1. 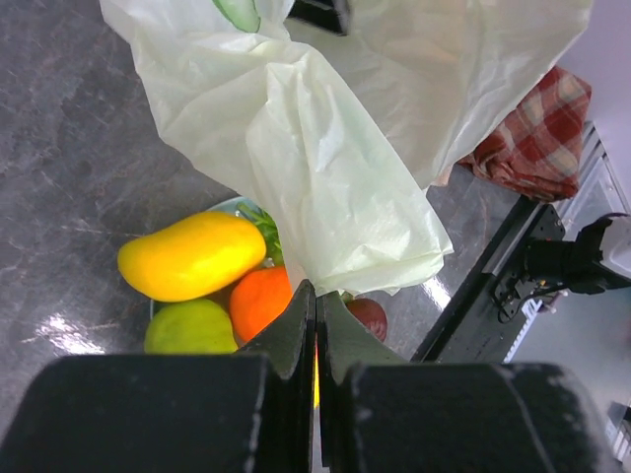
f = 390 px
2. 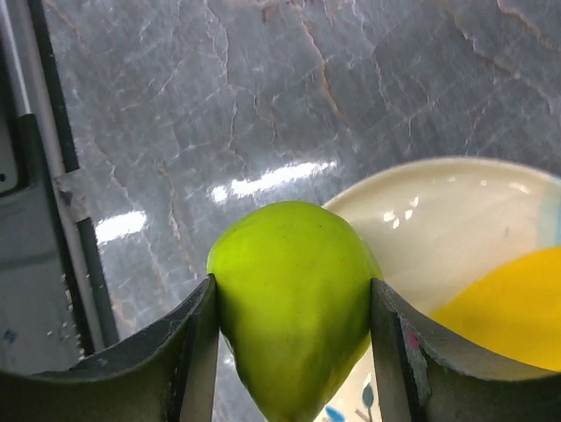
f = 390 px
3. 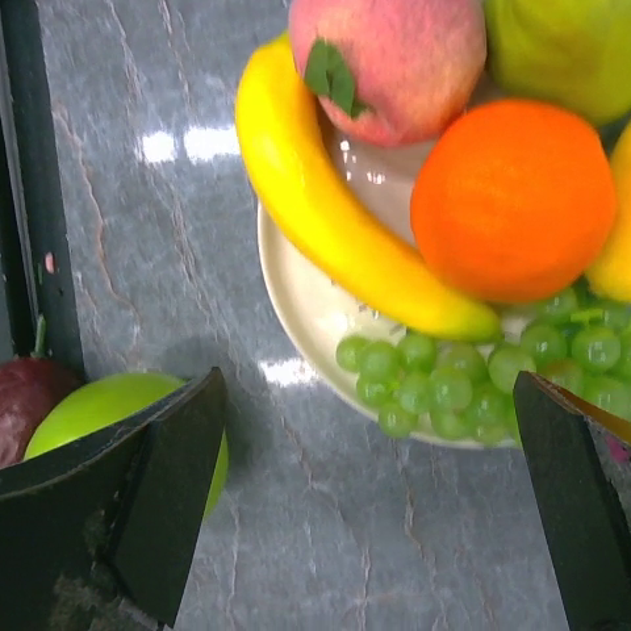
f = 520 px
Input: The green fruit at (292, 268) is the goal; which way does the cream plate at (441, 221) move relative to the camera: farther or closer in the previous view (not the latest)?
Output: closer
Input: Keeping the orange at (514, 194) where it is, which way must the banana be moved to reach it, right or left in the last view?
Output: right
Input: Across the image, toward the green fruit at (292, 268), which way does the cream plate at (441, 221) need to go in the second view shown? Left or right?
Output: left
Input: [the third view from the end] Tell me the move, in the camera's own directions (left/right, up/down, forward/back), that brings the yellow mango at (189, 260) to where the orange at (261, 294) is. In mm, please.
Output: right: 51 / down: 29 / forward: 22
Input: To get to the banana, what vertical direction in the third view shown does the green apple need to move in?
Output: down
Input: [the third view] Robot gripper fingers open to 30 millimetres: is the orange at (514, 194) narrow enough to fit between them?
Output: no
